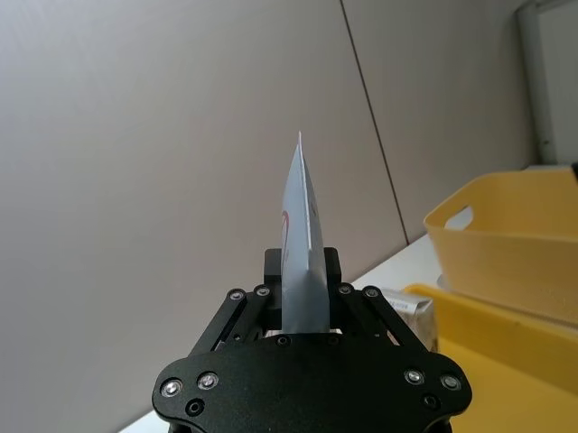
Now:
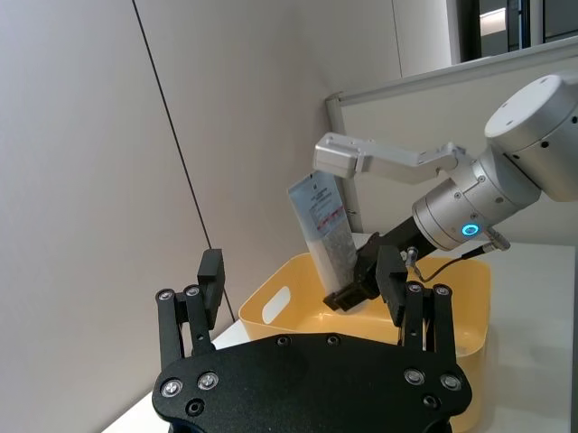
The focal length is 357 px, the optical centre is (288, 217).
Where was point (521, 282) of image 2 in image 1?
out of view
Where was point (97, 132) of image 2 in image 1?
[299, 62]
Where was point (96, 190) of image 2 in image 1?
[298, 114]
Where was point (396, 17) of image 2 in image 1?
out of view
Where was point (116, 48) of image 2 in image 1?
out of view
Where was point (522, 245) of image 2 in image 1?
out of view
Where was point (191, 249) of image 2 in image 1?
[372, 172]
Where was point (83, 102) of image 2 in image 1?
[288, 37]
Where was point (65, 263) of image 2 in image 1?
[277, 175]
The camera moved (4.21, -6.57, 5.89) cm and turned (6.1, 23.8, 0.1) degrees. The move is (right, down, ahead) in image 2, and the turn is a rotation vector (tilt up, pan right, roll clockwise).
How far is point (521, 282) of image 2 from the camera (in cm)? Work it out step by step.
Match in image 1: out of view, so can't triangulate
Depth by eye ≈ 60.8 cm
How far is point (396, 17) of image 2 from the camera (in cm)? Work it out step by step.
Match in image 1: out of view, so can't triangulate
Depth by eye ≈ 112.9 cm
